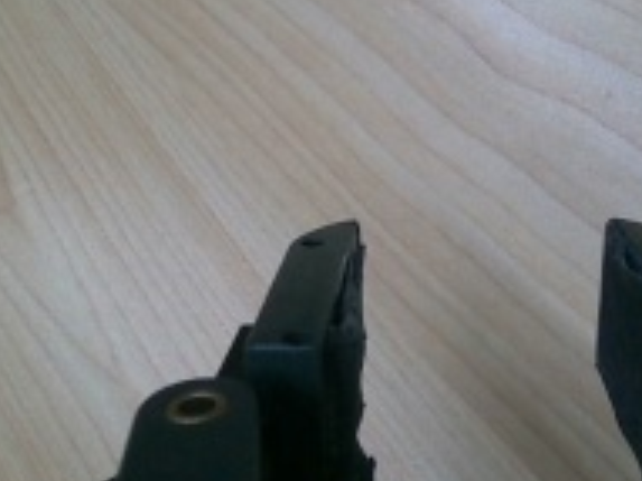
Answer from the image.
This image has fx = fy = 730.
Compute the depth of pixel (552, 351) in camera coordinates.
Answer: 5.4 inches.
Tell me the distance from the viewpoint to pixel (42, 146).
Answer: 7.6 inches.
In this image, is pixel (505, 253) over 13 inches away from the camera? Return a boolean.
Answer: False
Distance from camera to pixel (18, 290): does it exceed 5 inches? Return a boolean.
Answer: True
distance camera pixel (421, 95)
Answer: 6.4 inches.
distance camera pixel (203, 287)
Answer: 6.5 inches.
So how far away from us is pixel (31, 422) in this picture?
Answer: 6.6 inches.
